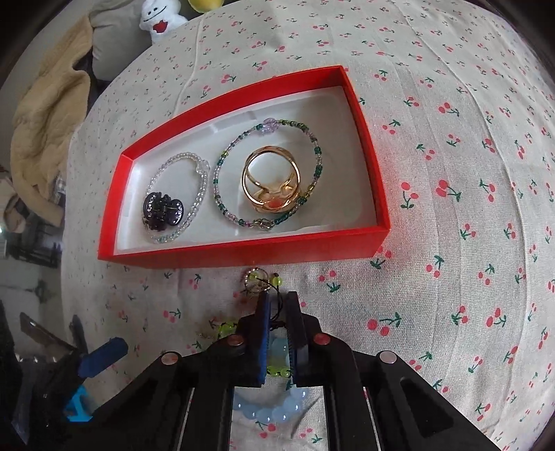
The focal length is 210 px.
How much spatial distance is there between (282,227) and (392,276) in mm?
65

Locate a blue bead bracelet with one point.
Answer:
(271,413)

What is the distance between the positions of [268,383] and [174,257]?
9.6cm

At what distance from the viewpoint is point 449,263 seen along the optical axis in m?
0.092

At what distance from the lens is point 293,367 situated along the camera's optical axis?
0.223ft

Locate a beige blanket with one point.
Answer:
(45, 115)

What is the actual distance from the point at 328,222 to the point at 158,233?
0.105 meters

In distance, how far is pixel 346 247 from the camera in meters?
0.083

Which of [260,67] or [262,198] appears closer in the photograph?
[262,198]

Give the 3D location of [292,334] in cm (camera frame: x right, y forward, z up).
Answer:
(0.6, 8.1, -3.7)

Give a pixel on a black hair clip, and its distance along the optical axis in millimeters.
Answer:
(161, 210), 111 millimeters

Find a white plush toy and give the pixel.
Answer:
(160, 20)

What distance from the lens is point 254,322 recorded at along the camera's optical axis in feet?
0.301

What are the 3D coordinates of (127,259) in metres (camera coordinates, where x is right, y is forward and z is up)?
(-0.097, 0.113, -0.010)

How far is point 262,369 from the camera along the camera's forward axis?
0.217ft

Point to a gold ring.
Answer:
[271,183]

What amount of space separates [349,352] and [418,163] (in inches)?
4.60

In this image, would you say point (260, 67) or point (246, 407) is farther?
point (260, 67)

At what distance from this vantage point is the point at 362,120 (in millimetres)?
69

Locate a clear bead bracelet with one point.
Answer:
[199,194]

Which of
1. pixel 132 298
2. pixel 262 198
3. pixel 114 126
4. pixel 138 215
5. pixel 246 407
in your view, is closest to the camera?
pixel 262 198

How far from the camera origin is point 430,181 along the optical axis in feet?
0.340

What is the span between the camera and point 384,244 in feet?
0.358
